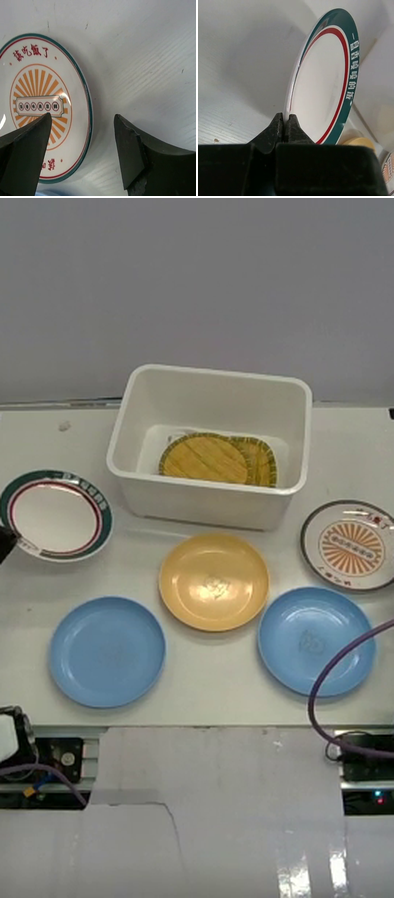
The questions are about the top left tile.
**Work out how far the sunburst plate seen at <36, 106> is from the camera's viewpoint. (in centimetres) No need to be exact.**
The camera is 22 centimetres from the sunburst plate seen at <36, 106>.

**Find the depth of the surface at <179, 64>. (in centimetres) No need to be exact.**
Roughly 14 centimetres from the viewpoint.

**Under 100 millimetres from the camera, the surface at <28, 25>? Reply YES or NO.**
NO

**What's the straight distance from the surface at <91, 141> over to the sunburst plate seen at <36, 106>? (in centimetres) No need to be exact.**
Roughly 10 centimetres in a straight line.

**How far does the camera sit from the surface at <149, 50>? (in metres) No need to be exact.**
Its depth is about 0.15 metres.

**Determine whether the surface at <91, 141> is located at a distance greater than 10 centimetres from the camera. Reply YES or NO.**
YES

